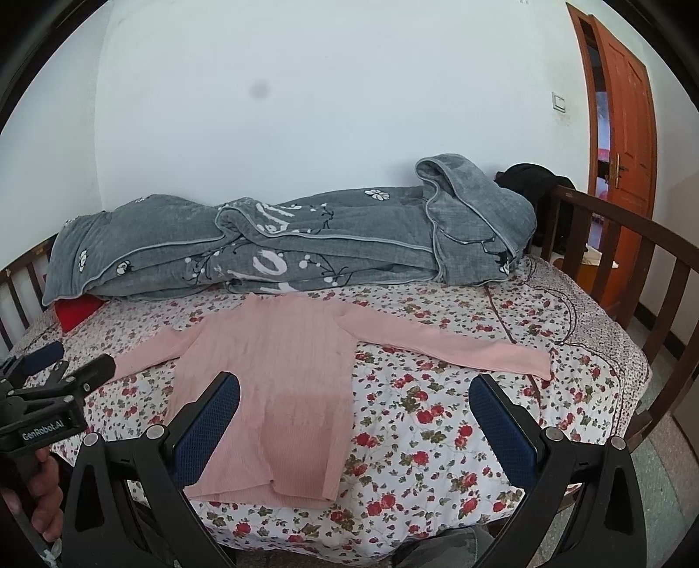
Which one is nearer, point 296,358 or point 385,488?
point 385,488

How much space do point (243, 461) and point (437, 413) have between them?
278 millimetres

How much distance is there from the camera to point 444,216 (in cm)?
67.0

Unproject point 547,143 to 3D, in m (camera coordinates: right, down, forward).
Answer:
(0.877, -0.702, 0.837)

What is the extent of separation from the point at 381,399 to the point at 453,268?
1.436 feet

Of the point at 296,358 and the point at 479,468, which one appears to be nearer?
the point at 479,468

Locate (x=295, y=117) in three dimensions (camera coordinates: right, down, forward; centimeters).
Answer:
(-21.3, -64.7, 79.3)

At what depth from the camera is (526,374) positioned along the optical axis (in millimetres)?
375

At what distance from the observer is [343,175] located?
0.92 m

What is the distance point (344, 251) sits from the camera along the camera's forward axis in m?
0.69

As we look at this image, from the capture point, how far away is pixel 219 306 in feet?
2.23

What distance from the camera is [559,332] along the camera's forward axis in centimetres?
46.0

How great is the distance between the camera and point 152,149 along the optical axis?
75.2cm

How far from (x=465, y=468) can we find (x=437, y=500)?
0.180 ft

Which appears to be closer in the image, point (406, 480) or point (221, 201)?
point (406, 480)

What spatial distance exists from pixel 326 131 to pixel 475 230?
0.62 m

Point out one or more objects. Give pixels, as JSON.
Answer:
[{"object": "orange door", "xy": [624, 131]}]

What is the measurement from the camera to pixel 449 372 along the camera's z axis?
41.4 centimetres
